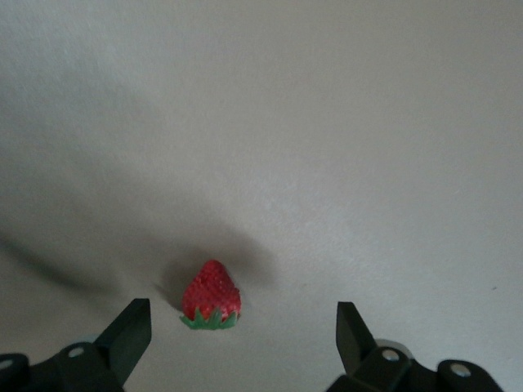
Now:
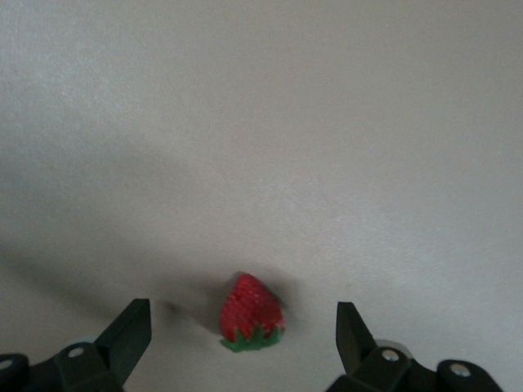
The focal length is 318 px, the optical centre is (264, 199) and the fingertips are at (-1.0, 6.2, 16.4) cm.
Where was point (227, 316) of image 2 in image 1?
[191, 296]
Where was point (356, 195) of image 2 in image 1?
[328, 206]
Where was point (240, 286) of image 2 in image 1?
[207, 270]
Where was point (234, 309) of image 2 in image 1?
[198, 291]
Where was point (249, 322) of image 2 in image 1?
[211, 305]
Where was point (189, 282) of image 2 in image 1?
[161, 259]
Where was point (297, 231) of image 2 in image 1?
[268, 228]
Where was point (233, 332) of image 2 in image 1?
[194, 312]
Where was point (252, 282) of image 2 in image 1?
[218, 269]
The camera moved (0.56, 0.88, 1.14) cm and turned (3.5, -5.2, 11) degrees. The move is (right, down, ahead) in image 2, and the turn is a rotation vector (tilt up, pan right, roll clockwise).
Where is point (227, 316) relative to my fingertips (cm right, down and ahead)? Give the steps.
Match in image 1: (191, 296)
Lens distortion: small
Without the rotation = (191, 296) rotated by (-3.5, 5.2, -11) degrees = (241, 326)
Shift in x = 241 - 227 = 14 px
Pixels from centre = 241 - 264 = -23 px
Depth = (focal length * move right - pixels from centre * move ahead) / shift = (318 * 0.56 - (-23) * 1.14) / 14 = (178.08 - (-26.22)) / 14 = 204.3 / 14 = 14.6 cm
Right of the camera = (x - centre x) * depth / focal length = (227 - 264) * 14.6 / 318 = -1.7 cm
Down from the camera = (y - centre y) * depth / focal length = (316 - 199) * 14.6 / 318 = 5.4 cm
From the fingertips = (right, down, depth) - fingertips = (-1.7, 5.4, 14.6) - (-1.0, 6.2, 16.4) = (-0.7, -0.8, -1.8) cm
Would closing now pinch that exact spot? yes
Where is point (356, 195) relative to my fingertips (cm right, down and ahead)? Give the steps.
Match in image 1: (328, 206)
Lens distortion: small
Without the rotation = (328, 206) rotated by (-3.5, 5.2, -11) degrees = (361, 210)
Shift in y = 210 - 195 = 15 px
Pixels from centre = 210 - 199 = 11 px
Depth = (focal length * move down - pixels from centre * move ahead) / shift = (318 * 0.88 - 11 * 1.14) / 15 = (279.84 - 12.54) / 15 = 267.3 / 15 = 17.8 cm
Right of the camera = (x - centre x) * depth / focal length = (356 - 264) * 17.8 / 318 = 5.1 cm
Down from the camera = (y - centre y) * depth / focal length = (195 - 199) * 17.8 / 318 = -0.2 cm
From the fingertips = (right, down, depth) - fingertips = (5.1, -0.2, 17.8) - (-1.0, 6.2, 16.4) = (6.1, -6.4, 1.4) cm
Would closing now pinch that exact spot? no
